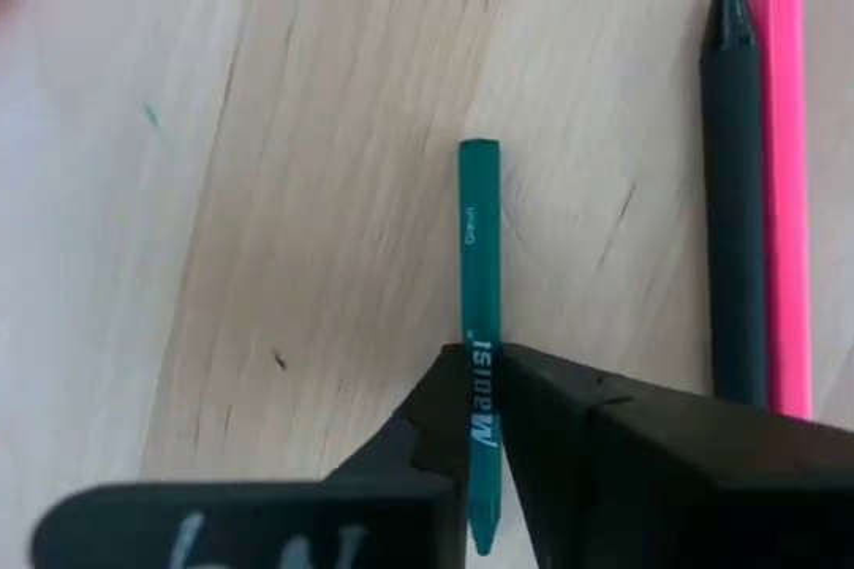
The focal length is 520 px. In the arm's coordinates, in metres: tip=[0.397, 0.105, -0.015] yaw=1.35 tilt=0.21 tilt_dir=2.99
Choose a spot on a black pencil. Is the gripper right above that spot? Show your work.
Black pencil: pixel (736, 190)
Spot straight below the gripper: (490, 369)
Offset right in the image: about 0.044 m
Offset up in the image: about 0.037 m
Image right, in the arm's axes = (cos(yaw), sin(yaw)) = (cos(1.35), sin(1.35)) = (0.219, 0.976)
Image up, in the arm's axes = (-sin(yaw), cos(yaw)) = (-0.976, 0.219)
Move = offset right * image right + offset up * image up = 0.044 * (0.219, 0.976) + 0.037 * (-0.976, 0.219) = (-0.026, 0.051) m
Goal = tip + move = (0.397, 0.105) + (-0.026, 0.051) = (0.371, 0.156) m
Length of the move = sqrt((-0.026)^2 + 0.051^2) = 0.057 m
Lined up (within 0.02 m)? 0.057 >= 0.02, so no
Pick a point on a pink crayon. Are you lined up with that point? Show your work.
Pink crayon: pixel (788, 190)
Spot straight below the gripper: (490, 369)
Offset right in the image: about 0.054 m
Offset up in the image: about 0.037 m
Image right, in the arm's axes = (cos(yaw), sin(yaw)) = (cos(1.35), sin(1.35)) = (0.219, 0.976)
Image up, in the arm's axes = (-sin(yaw), cos(yaw)) = (-0.976, 0.219)
Move = offset right * image right + offset up * image up = 0.054 * (0.219, 0.976) + 0.037 * (-0.976, 0.219) = (-0.024, 0.061) m
Goal = tip + move = (0.397, 0.105) + (-0.024, 0.061) = (0.373, 0.166) m
Length of the move = sqrt((-0.024)^2 + 0.061^2) = 0.066 m
Lined up (within 0.02 m)? 0.066 >= 0.02, so no
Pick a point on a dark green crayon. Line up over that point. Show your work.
Dark green crayon: pixel (475, 237)
Spot straight below the gripper: (490, 369)
Offset right in the image: about -0.004 m
Offset up in the image: about 0.028 m
Image right, in the arm's axes = (cos(yaw), sin(yaw)) = (cos(1.35), sin(1.35)) = (0.219, 0.976)
Image up, in the arm's axes = (-sin(yaw), cos(yaw)) = (-0.976, 0.219)
Move = offset right * image right + offset up * image up = -0.004 * (0.219, 0.976) + 0.028 * (-0.976, 0.219) = (-0.028, 0.002) m
Goal = tip + move = (0.397, 0.105) + (-0.028, 0.002) = (0.369, 0.107) m
Length of the move = sqrt((-0.028)^2 + 0.002^2) = 0.028 m
Lined up before moving (within 0.02 m)? 0.028 >= 0.02, so no
